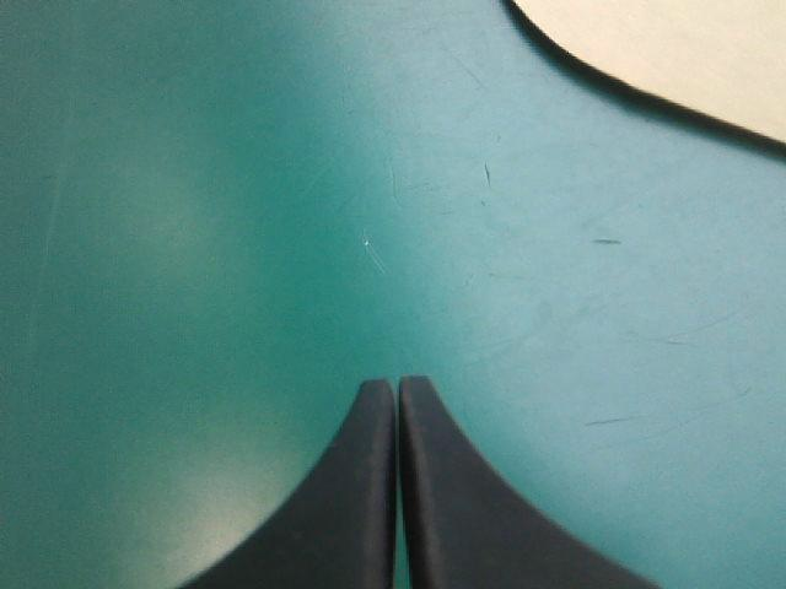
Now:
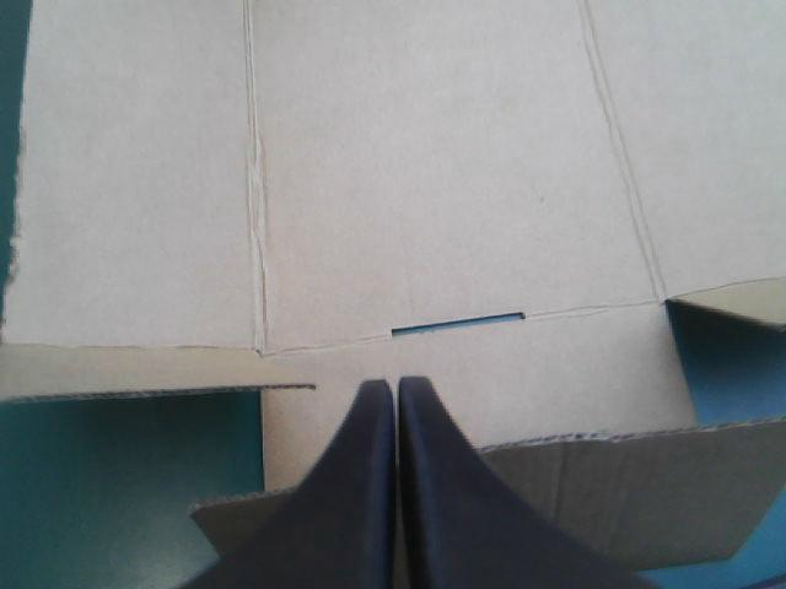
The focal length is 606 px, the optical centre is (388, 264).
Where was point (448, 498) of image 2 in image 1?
on the gripper
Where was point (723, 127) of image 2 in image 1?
out of view
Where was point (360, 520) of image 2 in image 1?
on the gripper
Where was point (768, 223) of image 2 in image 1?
out of view
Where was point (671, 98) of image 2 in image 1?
out of view
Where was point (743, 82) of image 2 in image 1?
out of view
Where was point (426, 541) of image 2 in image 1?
on the gripper
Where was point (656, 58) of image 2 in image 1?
out of view
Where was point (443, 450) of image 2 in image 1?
on the gripper
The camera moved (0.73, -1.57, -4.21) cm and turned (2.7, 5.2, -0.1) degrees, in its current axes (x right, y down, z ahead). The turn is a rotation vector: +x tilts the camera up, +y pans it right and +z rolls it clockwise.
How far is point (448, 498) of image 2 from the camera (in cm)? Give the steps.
Same point in image 1: it moves with the camera, so can't triangulate
Estimated depth ≈ 7.6 cm
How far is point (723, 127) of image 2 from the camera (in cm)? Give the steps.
Same point in image 1: out of view, so can't triangulate
Estimated depth ≈ 30.5 cm
